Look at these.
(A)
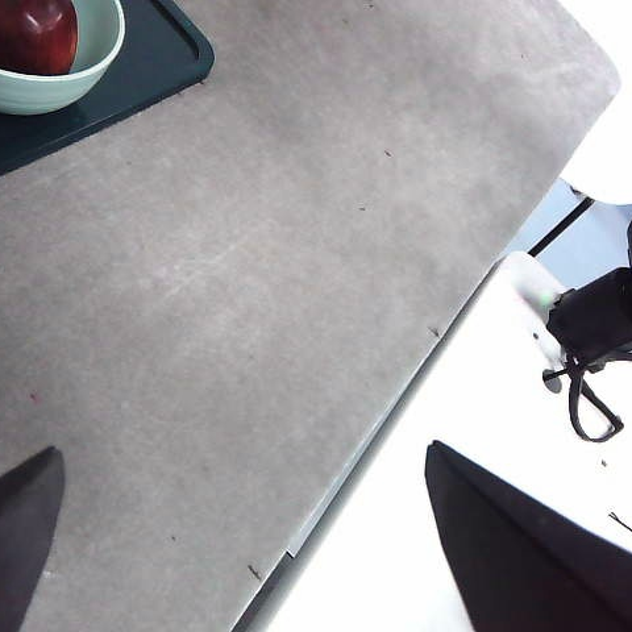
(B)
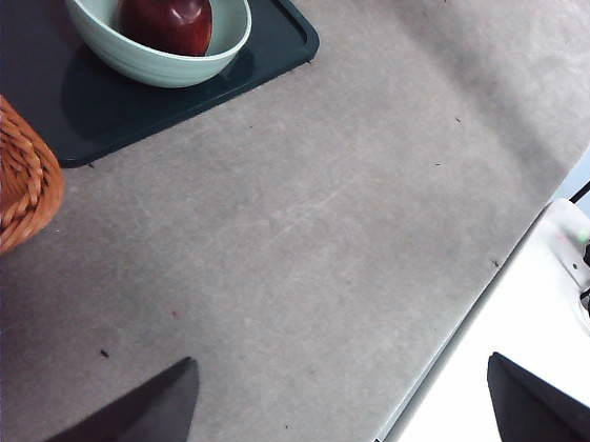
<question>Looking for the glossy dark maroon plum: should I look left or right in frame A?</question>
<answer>left</answer>
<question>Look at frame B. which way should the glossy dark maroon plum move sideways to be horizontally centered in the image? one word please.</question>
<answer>right</answer>
